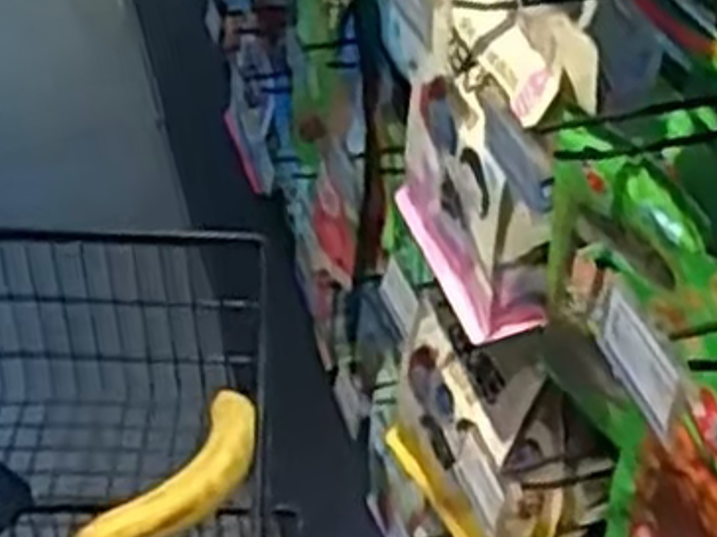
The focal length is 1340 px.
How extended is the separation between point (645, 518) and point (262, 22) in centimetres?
144.3

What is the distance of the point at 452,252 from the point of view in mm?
1028

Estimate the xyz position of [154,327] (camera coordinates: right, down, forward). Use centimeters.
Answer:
(-17.4, 4.9, 116.9)

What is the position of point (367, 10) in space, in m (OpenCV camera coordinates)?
(0.009, -0.262, 1.342)

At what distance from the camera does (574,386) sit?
1005 mm

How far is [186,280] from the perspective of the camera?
113.9 centimetres

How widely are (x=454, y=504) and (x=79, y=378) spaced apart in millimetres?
363

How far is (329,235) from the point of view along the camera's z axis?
150.8 centimetres

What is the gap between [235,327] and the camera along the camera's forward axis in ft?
3.845

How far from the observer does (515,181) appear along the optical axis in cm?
84.9

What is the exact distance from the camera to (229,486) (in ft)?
3.606

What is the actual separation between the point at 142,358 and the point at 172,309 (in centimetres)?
6.2

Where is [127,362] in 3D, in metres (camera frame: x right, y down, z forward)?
(-0.201, 0.081, 1.195)

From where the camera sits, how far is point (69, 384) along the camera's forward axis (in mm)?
1207

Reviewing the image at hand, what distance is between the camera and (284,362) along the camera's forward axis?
4.747 ft

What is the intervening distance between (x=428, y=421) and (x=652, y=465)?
491 millimetres

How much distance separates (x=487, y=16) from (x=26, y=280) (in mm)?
452
